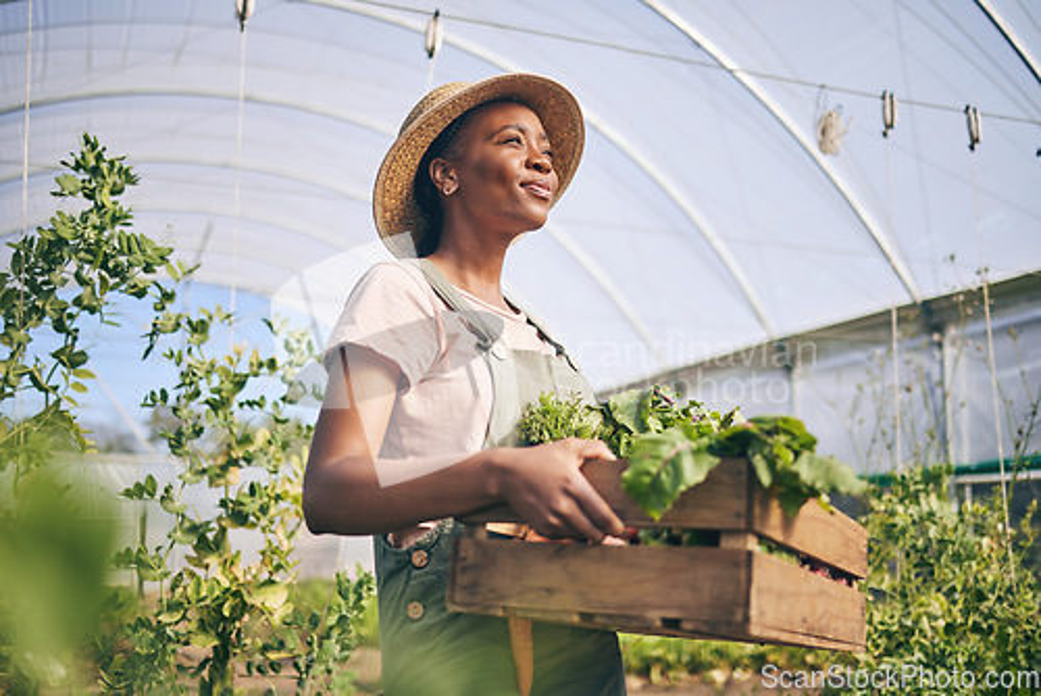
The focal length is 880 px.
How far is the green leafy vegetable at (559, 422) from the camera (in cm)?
126.1
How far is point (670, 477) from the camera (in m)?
0.93
